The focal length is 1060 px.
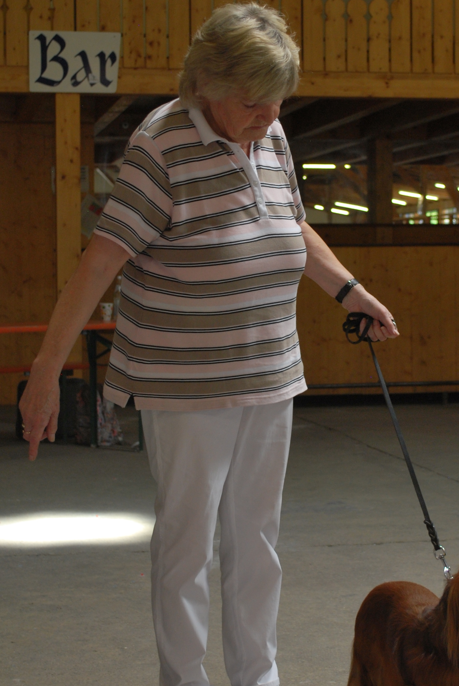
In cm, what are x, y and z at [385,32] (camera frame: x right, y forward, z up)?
(132, 882, 263)

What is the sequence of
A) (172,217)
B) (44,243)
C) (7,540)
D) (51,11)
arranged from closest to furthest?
1. (172,217)
2. (7,540)
3. (51,11)
4. (44,243)

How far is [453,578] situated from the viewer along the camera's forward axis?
2330mm

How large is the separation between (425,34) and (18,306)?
467cm

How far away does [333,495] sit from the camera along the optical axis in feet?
18.4

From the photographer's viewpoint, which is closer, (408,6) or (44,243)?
(408,6)

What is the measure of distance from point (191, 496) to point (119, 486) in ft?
12.2

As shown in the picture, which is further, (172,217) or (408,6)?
(408,6)

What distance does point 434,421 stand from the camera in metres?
8.88

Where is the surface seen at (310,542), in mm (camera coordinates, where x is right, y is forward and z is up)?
(351, 4562, -860)

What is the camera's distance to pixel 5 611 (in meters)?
3.63

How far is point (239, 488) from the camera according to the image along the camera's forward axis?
2425 mm

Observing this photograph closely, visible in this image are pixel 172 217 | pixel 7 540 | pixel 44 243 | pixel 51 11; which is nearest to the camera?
pixel 172 217

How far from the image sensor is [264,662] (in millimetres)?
2493

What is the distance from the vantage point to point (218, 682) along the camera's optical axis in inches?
117

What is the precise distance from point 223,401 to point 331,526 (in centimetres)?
272

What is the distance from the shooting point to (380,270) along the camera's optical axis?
10299mm

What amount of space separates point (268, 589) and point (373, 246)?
26.5 feet

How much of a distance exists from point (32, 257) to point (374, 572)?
7.10 m

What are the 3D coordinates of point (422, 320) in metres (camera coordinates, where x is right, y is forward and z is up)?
(1.92, 10.38, 0.22)

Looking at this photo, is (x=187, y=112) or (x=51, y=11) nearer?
(x=187, y=112)

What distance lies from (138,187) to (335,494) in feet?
12.0

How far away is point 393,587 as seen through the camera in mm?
2679
